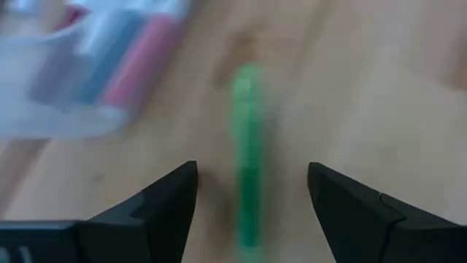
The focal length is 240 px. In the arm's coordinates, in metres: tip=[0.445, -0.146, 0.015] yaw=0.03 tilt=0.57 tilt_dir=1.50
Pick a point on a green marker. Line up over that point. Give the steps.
Green marker: pixel (248, 146)
Spot straight below the gripper: (257, 175)
Error right in the picture ≈ -0.004 m
Error up in the picture ≈ 0.013 m
Picture right, in the arm's axes = (cos(yaw), sin(yaw)) = (cos(0.03), sin(0.03)) = (1.000, 0.030)
Picture up, in the arm's axes = (-sin(yaw), cos(yaw)) = (-0.030, 1.000)
Move = error right × picture right + error up × picture up = -0.004 × (1.000, 0.030) + 0.013 × (-0.030, 1.000) = (-0.004, 0.013) m
Goal = tip + move = (0.445, -0.146) + (-0.004, 0.013) = (0.441, -0.133) m
Length of the move = √((-0.004)² + 0.013²) = 0.014 m
Lined up to begin with (within 0.02 m)? 0.014 < 0.02, so yes
